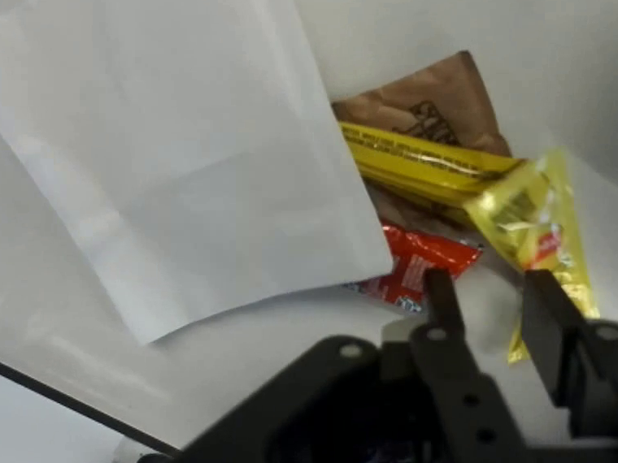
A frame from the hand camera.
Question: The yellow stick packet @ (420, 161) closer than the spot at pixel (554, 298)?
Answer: no

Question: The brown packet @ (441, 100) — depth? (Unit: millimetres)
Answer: approx. 177 millimeters

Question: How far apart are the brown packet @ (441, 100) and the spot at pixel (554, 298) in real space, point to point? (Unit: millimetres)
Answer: approx. 70 millimeters

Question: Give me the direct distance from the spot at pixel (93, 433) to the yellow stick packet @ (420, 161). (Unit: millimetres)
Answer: approx. 188 millimeters

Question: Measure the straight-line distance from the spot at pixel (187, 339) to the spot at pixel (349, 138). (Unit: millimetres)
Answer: approx. 110 millimeters

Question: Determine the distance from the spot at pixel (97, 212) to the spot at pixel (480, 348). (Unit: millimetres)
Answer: approx. 149 millimeters

